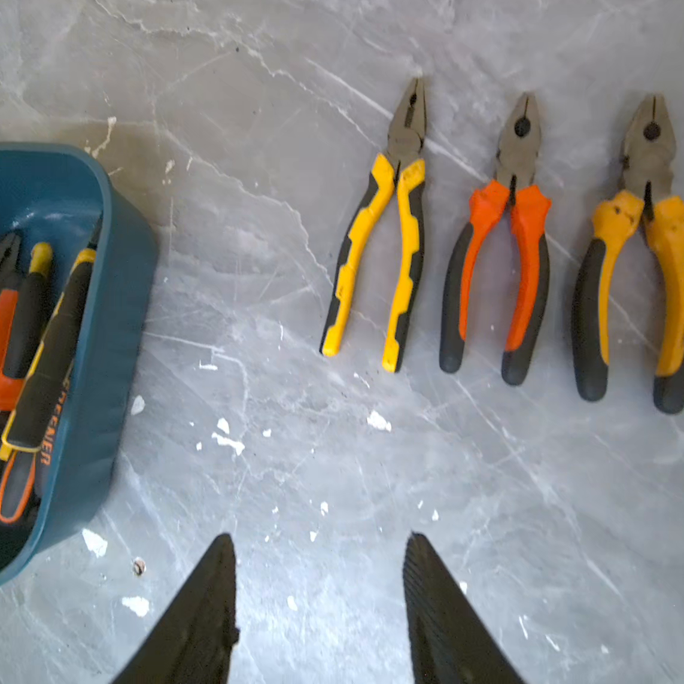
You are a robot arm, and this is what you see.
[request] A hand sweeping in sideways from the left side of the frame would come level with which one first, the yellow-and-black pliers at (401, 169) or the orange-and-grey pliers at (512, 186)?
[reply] The yellow-and-black pliers
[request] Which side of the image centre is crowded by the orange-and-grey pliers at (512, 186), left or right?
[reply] Right
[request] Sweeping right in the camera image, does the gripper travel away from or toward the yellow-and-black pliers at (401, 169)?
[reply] Toward
